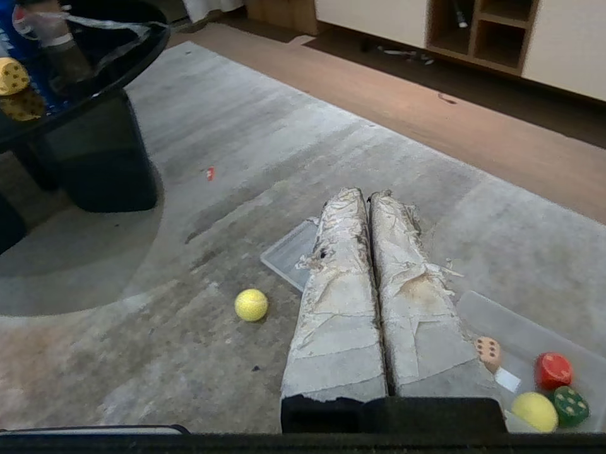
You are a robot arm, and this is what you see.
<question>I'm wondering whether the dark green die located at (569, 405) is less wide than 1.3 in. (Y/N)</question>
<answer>N</answer>
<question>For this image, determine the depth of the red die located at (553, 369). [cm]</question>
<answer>67.0 cm</answer>
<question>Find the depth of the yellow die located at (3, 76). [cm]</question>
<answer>70.4 cm</answer>
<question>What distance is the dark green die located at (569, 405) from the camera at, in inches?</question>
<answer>24.7 in</answer>
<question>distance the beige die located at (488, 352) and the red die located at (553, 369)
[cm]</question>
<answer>10.3 cm</answer>
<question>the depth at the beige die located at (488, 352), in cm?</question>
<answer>70.2 cm</answer>
